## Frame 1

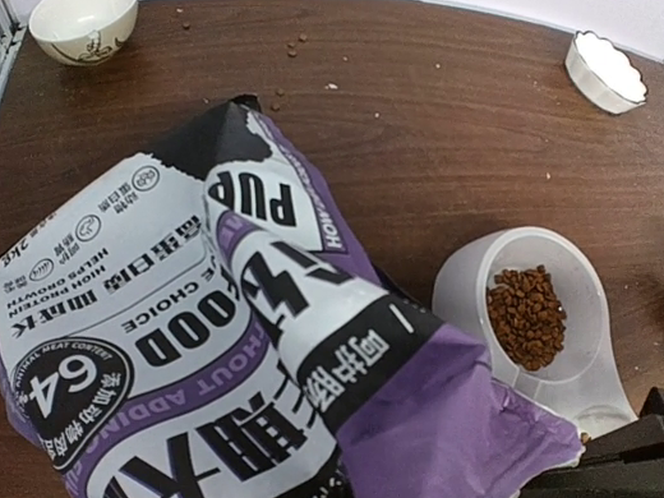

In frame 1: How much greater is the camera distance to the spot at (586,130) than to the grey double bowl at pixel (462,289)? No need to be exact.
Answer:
about 16cm
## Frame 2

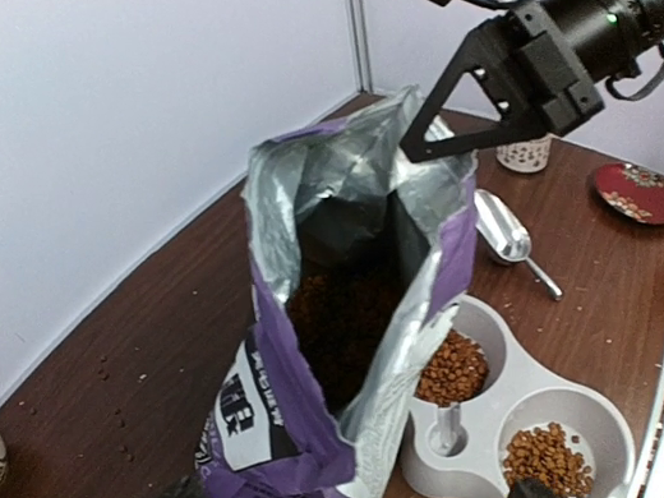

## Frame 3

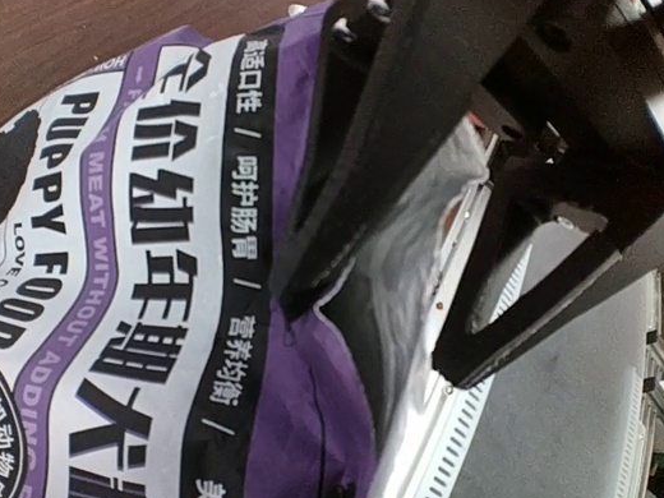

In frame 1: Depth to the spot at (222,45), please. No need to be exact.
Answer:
about 42cm
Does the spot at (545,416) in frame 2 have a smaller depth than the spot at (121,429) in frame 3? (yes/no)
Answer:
no
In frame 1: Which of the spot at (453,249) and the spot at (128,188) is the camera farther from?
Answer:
the spot at (453,249)
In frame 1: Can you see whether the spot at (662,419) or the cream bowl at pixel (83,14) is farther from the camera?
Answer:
the cream bowl at pixel (83,14)
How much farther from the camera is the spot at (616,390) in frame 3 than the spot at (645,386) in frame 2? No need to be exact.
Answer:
20cm
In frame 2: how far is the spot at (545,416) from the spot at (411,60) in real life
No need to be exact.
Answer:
about 78cm
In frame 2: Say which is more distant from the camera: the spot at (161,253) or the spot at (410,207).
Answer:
the spot at (161,253)
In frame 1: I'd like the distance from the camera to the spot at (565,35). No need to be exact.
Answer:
about 57cm
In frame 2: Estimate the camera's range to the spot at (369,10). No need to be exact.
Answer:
about 86cm
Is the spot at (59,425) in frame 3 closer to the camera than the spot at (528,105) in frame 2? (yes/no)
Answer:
yes
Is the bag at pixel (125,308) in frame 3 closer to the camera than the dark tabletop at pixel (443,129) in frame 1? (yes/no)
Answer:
yes
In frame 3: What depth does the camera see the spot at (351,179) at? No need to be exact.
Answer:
about 7cm
